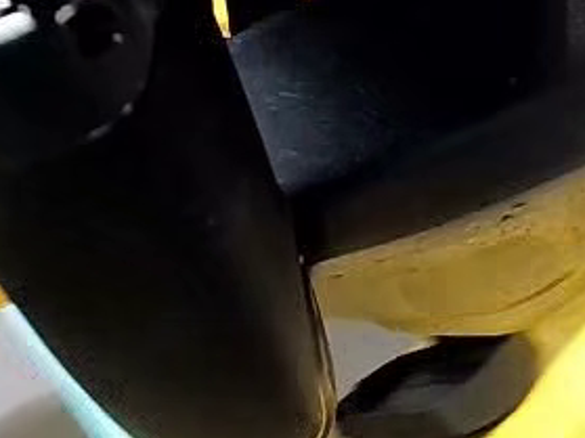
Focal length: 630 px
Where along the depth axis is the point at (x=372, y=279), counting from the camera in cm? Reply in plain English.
The camera is 9.0 cm from the point at (x=372, y=279).
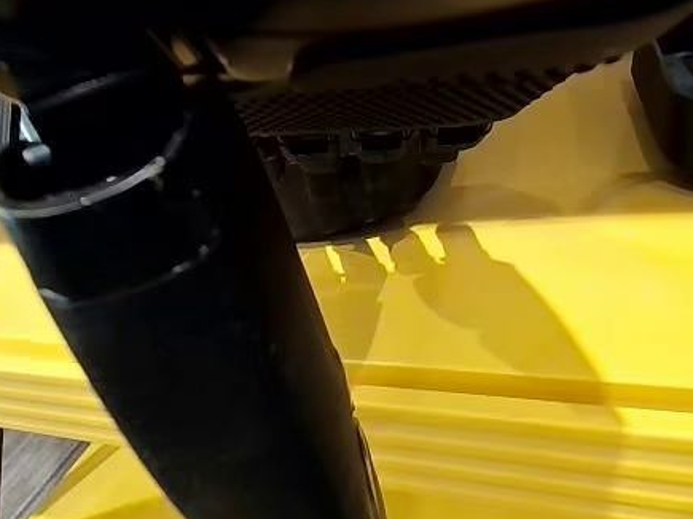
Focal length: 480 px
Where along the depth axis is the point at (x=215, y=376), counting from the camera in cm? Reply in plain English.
The camera is 5.7 cm from the point at (x=215, y=376).
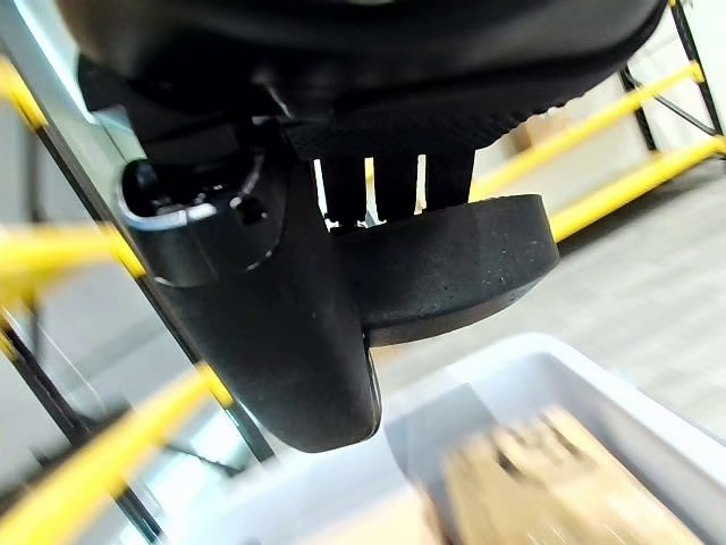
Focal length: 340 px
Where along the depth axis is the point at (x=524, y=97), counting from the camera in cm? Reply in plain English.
The camera is 5.4 cm from the point at (x=524, y=97).
